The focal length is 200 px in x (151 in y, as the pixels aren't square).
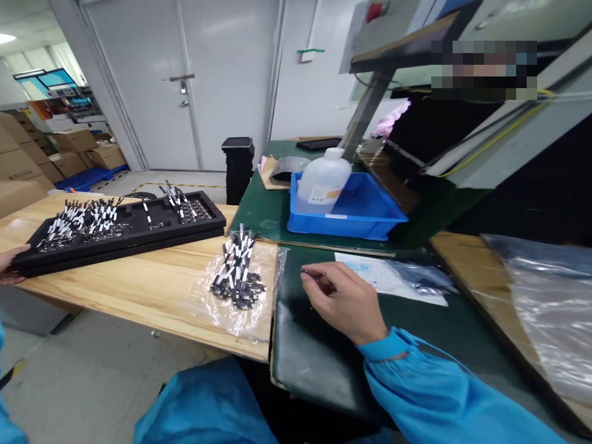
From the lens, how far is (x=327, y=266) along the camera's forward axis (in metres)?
0.337

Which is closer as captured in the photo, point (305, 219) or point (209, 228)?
point (209, 228)

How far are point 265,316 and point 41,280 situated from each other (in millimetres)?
507

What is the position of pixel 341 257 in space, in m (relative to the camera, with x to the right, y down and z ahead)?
(0.086, 0.100, 0.515)

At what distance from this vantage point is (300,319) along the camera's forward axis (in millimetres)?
361

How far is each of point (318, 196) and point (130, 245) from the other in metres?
0.476

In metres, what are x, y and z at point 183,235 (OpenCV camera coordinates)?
(-0.258, 0.046, 0.422)

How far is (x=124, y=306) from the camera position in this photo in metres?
0.279

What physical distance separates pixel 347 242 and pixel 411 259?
122 millimetres

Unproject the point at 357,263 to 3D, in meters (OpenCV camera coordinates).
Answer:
(0.113, 0.113, 0.511)

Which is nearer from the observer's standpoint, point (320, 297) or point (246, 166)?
point (320, 297)

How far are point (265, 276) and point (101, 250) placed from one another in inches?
14.83

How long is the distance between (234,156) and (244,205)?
0.666m

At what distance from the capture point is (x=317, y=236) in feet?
1.759

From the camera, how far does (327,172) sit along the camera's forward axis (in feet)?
1.639

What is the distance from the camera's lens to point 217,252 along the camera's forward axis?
1.445 feet

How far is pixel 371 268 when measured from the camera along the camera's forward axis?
507 millimetres

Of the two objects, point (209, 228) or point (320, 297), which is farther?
point (209, 228)

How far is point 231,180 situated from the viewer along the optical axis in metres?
1.175

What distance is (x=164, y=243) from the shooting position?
1.342ft

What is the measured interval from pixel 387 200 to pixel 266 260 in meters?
0.333
